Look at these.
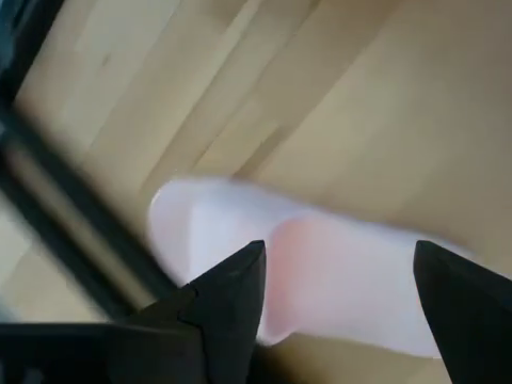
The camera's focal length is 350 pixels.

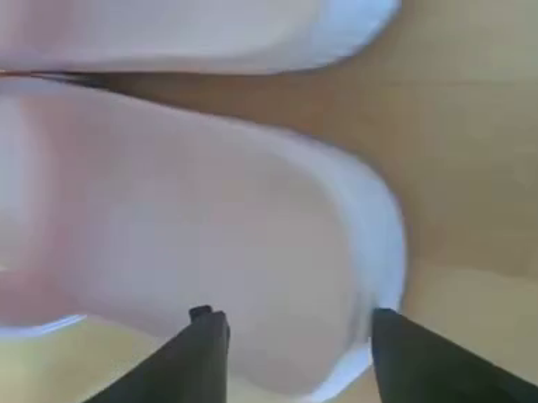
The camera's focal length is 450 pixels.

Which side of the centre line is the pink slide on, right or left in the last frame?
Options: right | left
left
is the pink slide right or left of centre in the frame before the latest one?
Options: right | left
right
